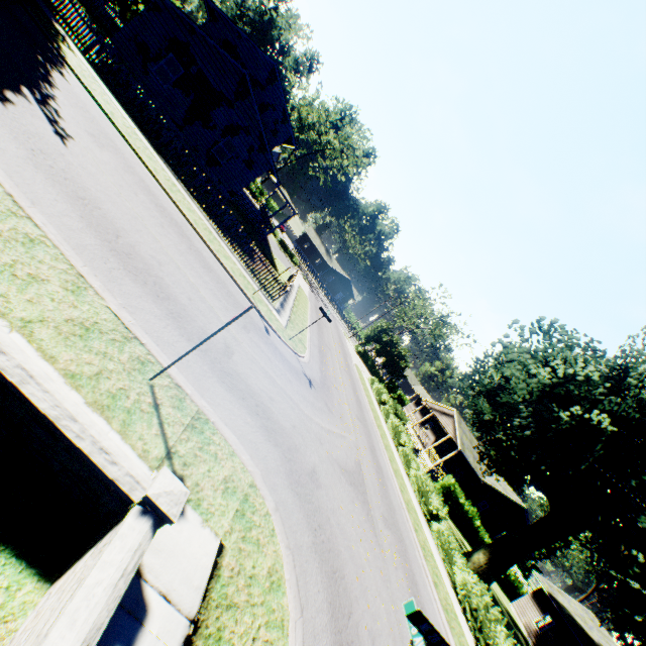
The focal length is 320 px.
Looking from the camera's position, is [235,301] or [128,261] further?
[235,301]

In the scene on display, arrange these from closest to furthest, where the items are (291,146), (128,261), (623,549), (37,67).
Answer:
(128,261) → (37,67) → (623,549) → (291,146)

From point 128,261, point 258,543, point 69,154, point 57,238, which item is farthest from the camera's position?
point 69,154

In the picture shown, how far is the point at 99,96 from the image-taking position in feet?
44.4

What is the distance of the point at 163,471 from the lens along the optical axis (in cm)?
374

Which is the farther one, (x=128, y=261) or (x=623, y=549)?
(x=623, y=549)

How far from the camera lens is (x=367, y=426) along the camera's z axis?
22109 mm

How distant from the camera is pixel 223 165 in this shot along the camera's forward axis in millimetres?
22391

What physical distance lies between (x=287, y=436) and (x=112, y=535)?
666 centimetres

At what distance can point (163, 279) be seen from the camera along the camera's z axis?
29.0 ft

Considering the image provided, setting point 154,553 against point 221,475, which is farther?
point 221,475

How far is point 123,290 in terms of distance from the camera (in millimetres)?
6984

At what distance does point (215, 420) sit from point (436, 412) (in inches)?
1505

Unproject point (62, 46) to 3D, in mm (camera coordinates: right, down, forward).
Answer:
(-10615, -11231, 13141)

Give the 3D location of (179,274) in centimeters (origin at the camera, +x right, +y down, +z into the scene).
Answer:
(-445, -151, 999)

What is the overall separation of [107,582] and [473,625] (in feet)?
59.4

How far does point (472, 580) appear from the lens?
614 inches

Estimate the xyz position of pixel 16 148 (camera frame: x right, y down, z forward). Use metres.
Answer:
(-6.34, -3.60, 6.69)

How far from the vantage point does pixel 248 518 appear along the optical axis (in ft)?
19.4

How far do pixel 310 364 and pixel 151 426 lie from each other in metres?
13.0

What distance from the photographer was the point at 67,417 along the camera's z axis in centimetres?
331

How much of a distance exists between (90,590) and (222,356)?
673 cm

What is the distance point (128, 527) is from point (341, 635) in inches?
222
